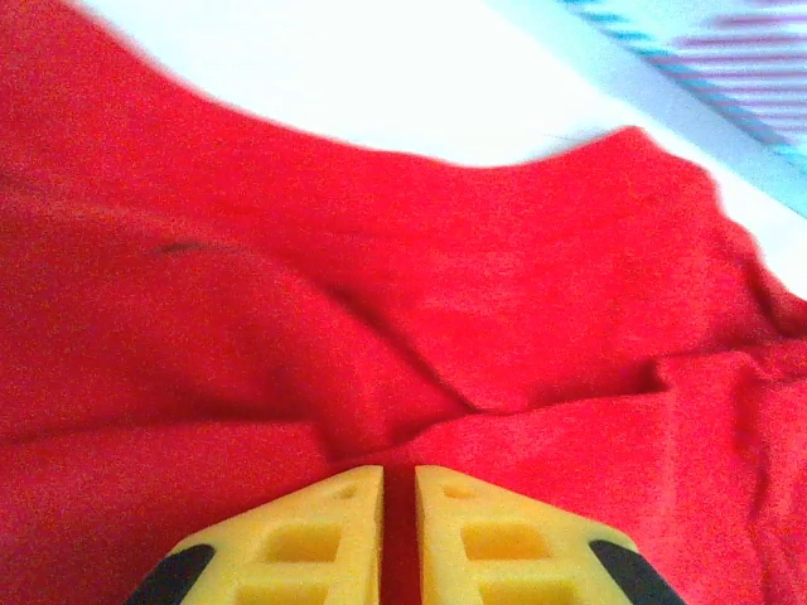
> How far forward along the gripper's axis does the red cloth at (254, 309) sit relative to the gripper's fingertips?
0.4 in
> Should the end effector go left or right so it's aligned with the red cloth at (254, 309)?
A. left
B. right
A. left
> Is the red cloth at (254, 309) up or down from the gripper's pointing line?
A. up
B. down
A. up
